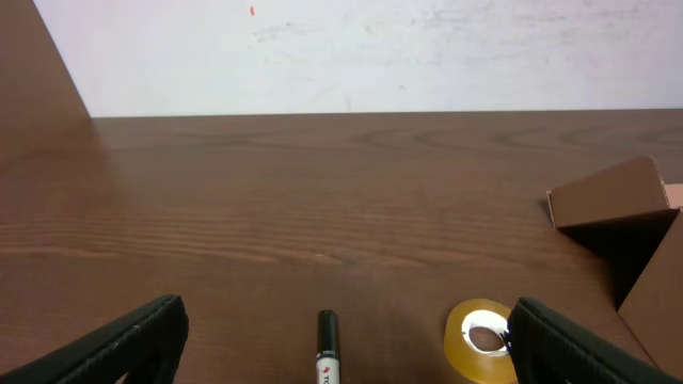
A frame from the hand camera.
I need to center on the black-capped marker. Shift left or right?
left
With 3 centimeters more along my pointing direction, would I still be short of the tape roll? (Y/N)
Y
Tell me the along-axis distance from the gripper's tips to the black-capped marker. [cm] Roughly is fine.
11
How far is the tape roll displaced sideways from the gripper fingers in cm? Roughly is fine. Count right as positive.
9
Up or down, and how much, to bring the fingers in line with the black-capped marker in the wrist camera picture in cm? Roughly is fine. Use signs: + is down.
13
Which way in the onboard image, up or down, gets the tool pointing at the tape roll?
down
